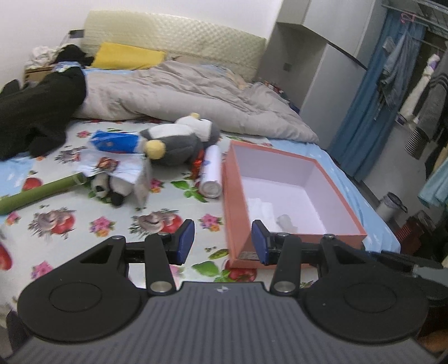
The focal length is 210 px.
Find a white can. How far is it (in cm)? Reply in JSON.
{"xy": [210, 171], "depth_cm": 56.7}
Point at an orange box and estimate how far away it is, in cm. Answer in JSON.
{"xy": [234, 193], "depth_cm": 46.6}
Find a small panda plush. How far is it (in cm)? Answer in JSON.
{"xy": [109, 189], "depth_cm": 44.4}
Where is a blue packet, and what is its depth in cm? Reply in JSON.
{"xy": [115, 143], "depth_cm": 46.7}
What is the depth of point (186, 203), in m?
0.519
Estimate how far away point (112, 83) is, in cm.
83.9
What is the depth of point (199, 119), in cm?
66.7
